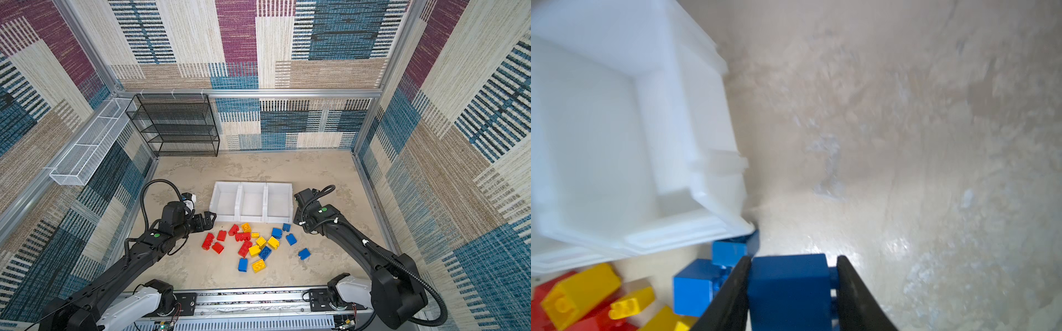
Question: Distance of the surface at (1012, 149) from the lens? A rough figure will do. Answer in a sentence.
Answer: The depth is 151 mm.

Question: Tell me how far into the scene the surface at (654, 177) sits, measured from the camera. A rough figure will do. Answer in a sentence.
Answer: I'd estimate 200 mm.

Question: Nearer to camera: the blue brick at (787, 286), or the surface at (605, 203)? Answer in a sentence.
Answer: The blue brick at (787, 286) is nearer.

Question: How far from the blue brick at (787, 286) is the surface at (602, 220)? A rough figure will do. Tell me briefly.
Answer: ~169 mm

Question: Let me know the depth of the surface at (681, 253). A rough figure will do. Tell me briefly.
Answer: Roughly 205 mm from the viewpoint.

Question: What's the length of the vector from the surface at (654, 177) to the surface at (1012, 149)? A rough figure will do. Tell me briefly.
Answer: Somewhere around 331 mm.

